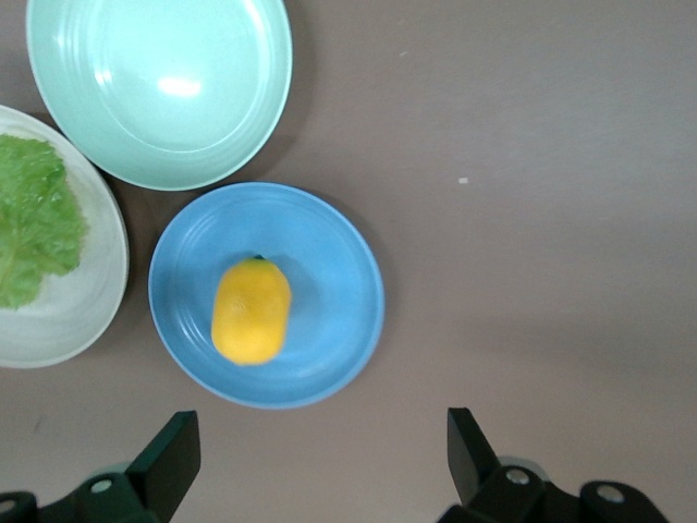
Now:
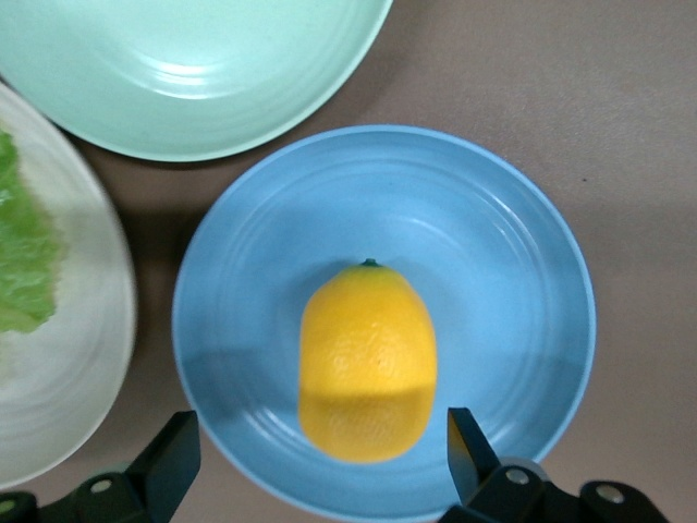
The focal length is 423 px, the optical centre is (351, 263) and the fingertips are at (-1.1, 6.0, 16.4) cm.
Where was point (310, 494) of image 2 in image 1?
[217, 384]
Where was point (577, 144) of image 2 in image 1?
[388, 199]
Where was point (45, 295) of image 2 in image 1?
[74, 255]
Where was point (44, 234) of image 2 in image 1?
[78, 220]
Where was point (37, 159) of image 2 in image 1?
[75, 174]
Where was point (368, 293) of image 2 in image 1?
[251, 274]
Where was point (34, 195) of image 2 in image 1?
[73, 195]
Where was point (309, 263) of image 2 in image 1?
[231, 251]
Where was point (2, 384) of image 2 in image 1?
[42, 306]
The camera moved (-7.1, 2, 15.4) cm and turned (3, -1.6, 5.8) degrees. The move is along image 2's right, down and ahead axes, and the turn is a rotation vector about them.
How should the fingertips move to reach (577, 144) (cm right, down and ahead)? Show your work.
Match in image 1: (388, 199)
Lens distortion: small
Without the rotation = (388, 199) rotated by (-3, 1.6, -5.8) degrees = (394, 217)
Shift in x = 394 - 577 = -183 px
Pixels from centre = 394 - 351 = 43 px
Depth = (focal length * move right - pixels from centre * move ahead) / shift = (423 * (-7.1) - 43 * 15.4) / (-183) = (-3003.3 - 662.2) / (-183) = -3665.5 / (-183) = 20.0 cm
Right of the camera = (x - centre x) * depth / focal length = (577 - 351) * 20.0 / 423 = 10.7 cm
Down from the camera = (y - centre y) * depth / focal length = (144 - 263) * 20.0 / 423 = -5.6 cm
From the fingertips = (right, down, depth) - fingertips = (10.7, -5.6, 20.0) - (-1.1, 6.0, 16.4) = (11.8, -11.6, 3.6) cm
Between the fingers? no
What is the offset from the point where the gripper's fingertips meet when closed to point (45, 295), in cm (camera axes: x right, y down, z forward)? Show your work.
Match in image 1: (74, 255)
Lens distortion: small
Without the rotation = (74, 255) rotated by (-3, 1.6, -5.8) degrees = (92, 304)
Shift in x = 92 - 45 = 47 px
Pixels from centre = 92 - 351 = -259 px
Depth = (focal length * move right - pixels from centre * move ahead) / shift = (423 * (-7.1) - (-259) * 15.4) / 47 = (-3003.3 - (-3988.6)) / 47 = 985.3 / 47 = 21.0 cm
Right of the camera ~ -15.4 cm
Down from the camera ~ 1.6 cm
From the fingertips = (right, down, depth) - fingertips = (-15.4, 1.6, 21.0) - (-1.1, 6.0, 16.4) = (-14.3, -4.4, 4.6) cm
Between the fingers? no
